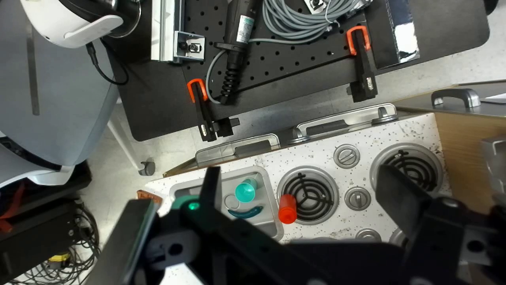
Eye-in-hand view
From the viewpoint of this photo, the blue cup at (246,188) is 0.647 meters away.
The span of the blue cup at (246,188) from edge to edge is 0.043 meters.
